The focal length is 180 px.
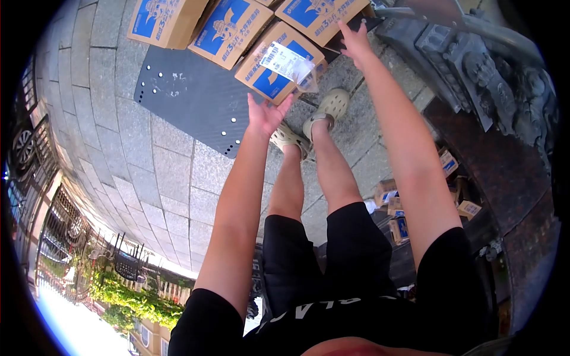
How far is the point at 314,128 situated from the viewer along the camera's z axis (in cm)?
78.6

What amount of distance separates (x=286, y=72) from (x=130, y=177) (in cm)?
161.0

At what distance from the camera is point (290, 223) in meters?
0.535

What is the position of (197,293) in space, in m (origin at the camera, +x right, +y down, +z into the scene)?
(-0.125, 0.168, 0.196)

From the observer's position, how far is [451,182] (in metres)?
0.891

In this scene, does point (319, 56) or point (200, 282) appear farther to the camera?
point (319, 56)

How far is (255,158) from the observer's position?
393 millimetres

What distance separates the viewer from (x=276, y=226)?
547mm

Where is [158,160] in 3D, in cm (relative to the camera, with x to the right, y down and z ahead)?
(-90.9, -10.0, 106.5)

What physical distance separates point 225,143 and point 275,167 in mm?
421

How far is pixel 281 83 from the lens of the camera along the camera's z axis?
46.0 cm

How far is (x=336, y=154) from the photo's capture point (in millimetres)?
659

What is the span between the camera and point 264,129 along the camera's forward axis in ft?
1.421

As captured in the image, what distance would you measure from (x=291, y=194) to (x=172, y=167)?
0.950 m

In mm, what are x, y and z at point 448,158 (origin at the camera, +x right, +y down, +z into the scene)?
(993, -101, 799)

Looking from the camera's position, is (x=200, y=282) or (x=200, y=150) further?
(x=200, y=150)

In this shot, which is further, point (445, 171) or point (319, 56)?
point (445, 171)

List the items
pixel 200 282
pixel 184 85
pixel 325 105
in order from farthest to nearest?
pixel 325 105 → pixel 184 85 → pixel 200 282

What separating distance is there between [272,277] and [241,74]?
22.56 inches

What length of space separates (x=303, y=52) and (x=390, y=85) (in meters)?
0.255

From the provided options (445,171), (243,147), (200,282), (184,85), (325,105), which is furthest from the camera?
(445,171)

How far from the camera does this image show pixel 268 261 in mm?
495

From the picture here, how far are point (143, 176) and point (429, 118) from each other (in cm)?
205.0
